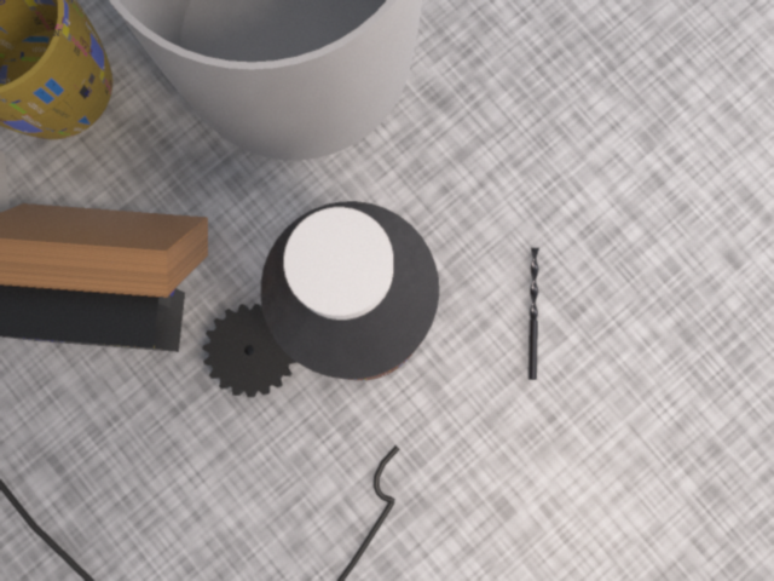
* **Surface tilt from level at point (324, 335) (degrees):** 65
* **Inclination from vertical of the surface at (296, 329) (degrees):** 25
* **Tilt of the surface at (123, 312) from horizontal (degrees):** 0
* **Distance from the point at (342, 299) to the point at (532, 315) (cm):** 21.9
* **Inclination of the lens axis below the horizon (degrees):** 83
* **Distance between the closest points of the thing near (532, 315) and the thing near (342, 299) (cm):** 5.7
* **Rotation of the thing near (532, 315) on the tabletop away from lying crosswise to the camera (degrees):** 88
